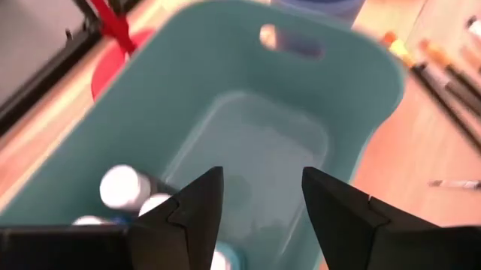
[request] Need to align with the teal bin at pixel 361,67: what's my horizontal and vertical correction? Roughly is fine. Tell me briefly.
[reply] Move 8 cm right and 4 cm up to align with the teal bin at pixel 361,67.
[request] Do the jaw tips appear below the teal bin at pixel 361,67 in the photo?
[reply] Yes.
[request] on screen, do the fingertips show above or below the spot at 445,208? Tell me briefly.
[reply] The fingertips appear above the spot at 445,208 in the picture.
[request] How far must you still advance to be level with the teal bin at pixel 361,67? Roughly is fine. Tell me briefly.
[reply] Around 10 cm to go.
